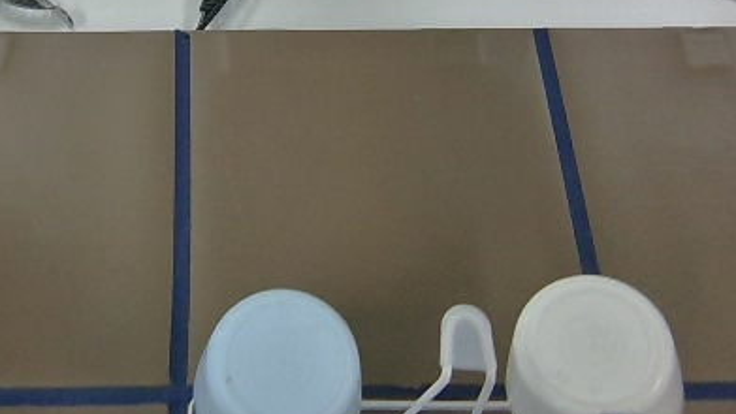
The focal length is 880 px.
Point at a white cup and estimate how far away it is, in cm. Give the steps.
Pixel: (279, 369)
Edge pixels: (194, 385), (360, 385)
Span in pixels = 360 - 194 = 166 px
Real span ≈ 6.2 cm
Depth = focal length · real span / span in pixels = 880 · 6.2 / 166 = 32.9 cm
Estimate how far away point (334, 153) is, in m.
0.543
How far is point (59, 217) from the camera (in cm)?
52.3
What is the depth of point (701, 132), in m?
0.549
